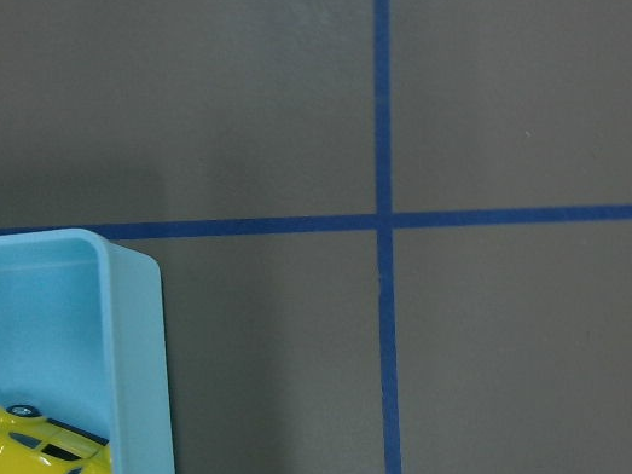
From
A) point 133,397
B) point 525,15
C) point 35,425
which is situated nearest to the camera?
point 133,397

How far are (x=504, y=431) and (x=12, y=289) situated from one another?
32.7cm

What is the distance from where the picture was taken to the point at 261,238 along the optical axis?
0.36 m

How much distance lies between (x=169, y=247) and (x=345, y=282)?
0.380 feet

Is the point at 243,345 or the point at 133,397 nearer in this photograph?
the point at 133,397

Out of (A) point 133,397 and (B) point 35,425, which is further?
(B) point 35,425

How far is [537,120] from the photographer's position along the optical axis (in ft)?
1.19

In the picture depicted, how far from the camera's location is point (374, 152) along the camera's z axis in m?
0.36

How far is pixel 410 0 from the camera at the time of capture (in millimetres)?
370

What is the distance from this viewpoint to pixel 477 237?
360 mm

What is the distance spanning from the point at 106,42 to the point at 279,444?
0.937 ft

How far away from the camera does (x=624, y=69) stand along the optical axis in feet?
1.19

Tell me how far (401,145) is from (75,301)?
0.23m

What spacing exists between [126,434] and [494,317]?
22.9 centimetres

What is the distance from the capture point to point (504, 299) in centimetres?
35.8

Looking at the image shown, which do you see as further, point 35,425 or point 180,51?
point 180,51

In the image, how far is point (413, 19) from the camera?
1.210 ft

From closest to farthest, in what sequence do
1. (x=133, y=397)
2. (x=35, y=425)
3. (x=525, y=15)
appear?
1. (x=133, y=397)
2. (x=35, y=425)
3. (x=525, y=15)

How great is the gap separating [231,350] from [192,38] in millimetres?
206

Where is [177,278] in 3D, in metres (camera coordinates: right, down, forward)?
(-0.090, 0.027, 0.365)

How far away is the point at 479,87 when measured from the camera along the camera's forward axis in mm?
365

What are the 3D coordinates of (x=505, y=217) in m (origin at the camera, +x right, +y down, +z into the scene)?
(0.124, -0.013, 0.360)

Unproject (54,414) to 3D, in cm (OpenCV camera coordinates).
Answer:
(-16.4, 11.2, 35.8)
